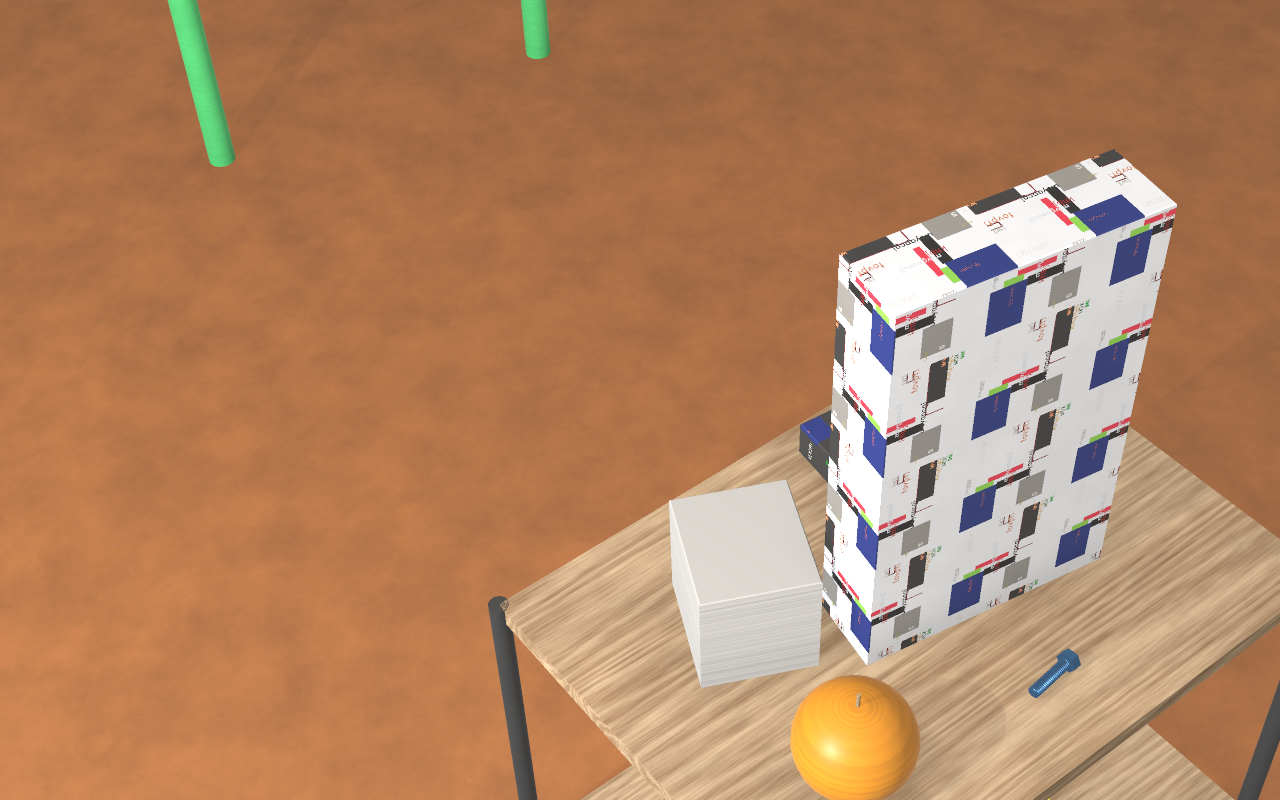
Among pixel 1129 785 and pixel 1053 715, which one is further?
pixel 1129 785

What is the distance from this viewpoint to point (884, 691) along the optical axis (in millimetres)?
1064

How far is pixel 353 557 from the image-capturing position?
5.287ft

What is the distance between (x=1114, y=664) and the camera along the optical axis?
45.25 inches

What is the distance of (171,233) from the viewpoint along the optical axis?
1924 millimetres

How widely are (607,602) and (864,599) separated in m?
0.176

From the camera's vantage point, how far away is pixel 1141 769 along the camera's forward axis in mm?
1417

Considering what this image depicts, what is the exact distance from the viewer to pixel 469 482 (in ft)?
5.469

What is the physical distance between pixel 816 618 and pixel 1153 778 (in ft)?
1.425

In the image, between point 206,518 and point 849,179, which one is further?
point 849,179

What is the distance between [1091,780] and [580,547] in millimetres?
470

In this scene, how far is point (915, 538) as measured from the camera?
42.74 inches

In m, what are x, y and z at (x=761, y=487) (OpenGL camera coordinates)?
(0.075, -0.054, -1.151)

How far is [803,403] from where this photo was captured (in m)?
1.719

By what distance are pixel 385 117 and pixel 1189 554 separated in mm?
1133

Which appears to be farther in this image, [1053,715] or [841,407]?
[1053,715]

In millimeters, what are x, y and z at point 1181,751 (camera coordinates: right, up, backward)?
(421, -273, -1443)
